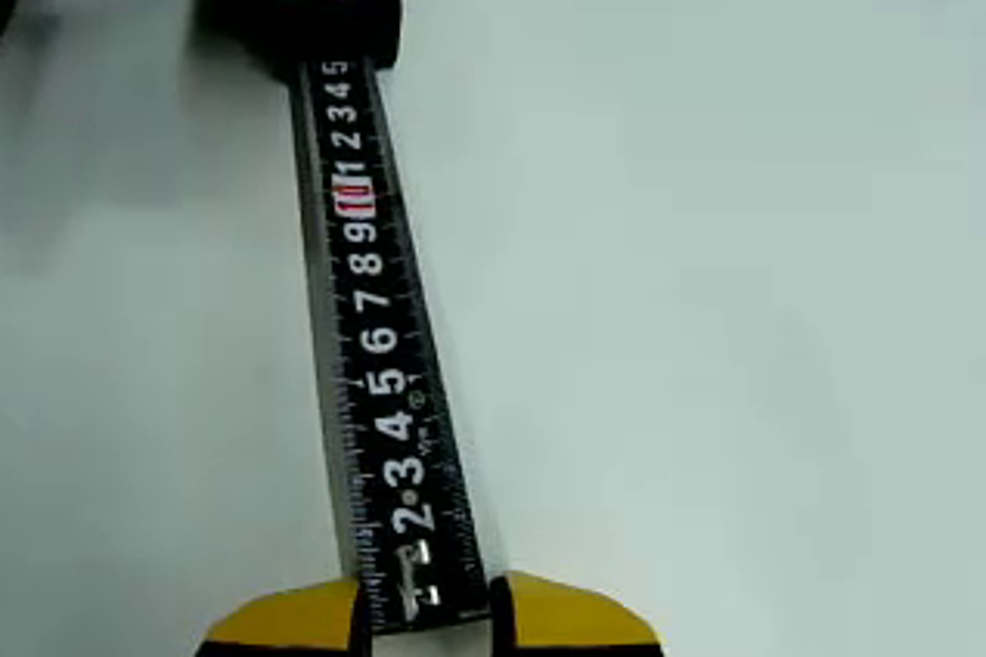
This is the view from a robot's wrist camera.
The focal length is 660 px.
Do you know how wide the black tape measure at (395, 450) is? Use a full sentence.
A gripper closing on the black tape measure at (395, 450) needs an opening of about 0.024 metres.

